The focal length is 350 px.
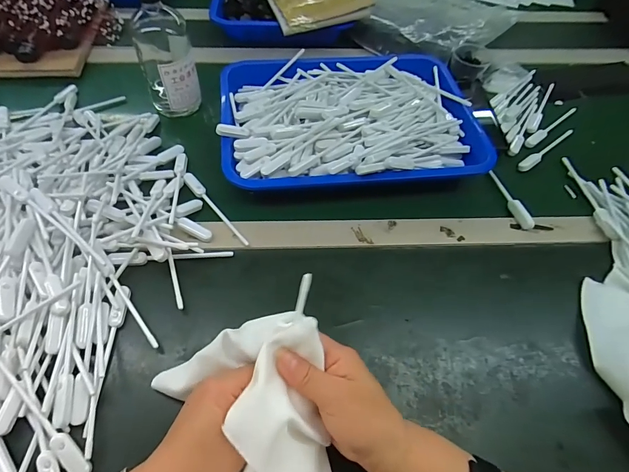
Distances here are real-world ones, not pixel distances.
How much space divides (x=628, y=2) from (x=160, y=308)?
1090 millimetres

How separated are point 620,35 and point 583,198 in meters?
0.489

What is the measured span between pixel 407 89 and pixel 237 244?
0.381 meters

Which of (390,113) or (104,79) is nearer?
(390,113)

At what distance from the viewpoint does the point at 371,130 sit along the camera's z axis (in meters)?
0.501

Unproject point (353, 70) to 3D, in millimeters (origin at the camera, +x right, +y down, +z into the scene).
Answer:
(61, -274, 593)

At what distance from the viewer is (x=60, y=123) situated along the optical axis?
496 millimetres

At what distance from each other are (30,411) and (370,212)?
0.482 meters

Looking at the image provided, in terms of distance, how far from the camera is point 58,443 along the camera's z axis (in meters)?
0.285

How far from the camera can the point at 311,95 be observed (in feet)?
1.763

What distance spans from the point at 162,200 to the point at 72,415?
0.243 m

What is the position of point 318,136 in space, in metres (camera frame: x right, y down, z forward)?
(0.003, -0.133, 0.476)

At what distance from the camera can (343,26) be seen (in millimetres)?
655

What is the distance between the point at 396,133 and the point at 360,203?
12.4cm

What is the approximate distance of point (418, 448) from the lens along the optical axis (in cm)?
27.1

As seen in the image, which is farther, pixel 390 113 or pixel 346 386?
pixel 390 113

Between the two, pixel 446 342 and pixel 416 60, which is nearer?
pixel 446 342

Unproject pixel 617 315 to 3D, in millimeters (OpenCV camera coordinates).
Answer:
(329, 87, 421)

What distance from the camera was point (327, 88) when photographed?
1.800 feet

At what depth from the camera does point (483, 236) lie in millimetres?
470

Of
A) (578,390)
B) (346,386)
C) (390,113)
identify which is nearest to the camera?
(346,386)

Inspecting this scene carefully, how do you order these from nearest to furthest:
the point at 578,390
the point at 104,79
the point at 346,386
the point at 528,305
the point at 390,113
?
1. the point at 346,386
2. the point at 578,390
3. the point at 528,305
4. the point at 390,113
5. the point at 104,79

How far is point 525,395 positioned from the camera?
370mm
